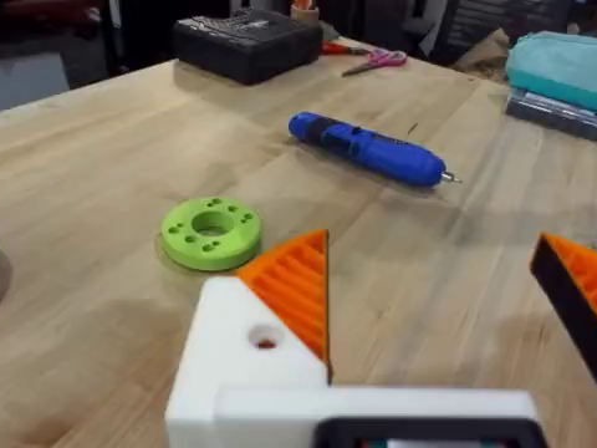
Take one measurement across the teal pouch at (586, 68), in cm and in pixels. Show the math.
Physical size ≈ 10.9 cm
Opposite edges: (576, 104), (595, 38)
Size in pixels = √((595 - 576)² + (104 - 38)²) = 69 px
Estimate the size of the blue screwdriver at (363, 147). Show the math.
Physical size ≈ 22.9 cm
Opposite edges: (289, 123), (460, 180)
Size in pixels = √((460 - 289)² + (180 - 123)²) = 180 px
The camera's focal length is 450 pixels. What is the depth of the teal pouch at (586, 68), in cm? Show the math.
Distance = focal length × physical size / size in pixels = 450 × 10.9 / 69 = 71.1 cm
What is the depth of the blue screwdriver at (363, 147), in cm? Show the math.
Distance = focal length × physical size / size in pixels = 450 × 22.9 / 180 = 57.2 cm
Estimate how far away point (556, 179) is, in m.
0.61
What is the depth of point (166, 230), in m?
0.39
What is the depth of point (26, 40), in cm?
133.6
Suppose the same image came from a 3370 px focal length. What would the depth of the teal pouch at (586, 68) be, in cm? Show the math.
Distance = focal length × physical size / size in pixels = 3370 × 10.9 / 69 = 532.4 cm
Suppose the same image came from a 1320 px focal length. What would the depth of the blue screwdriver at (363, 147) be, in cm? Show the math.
Distance = focal length × physical size / size in pixels = 1320 × 22.9 / 180 = 167.9 cm
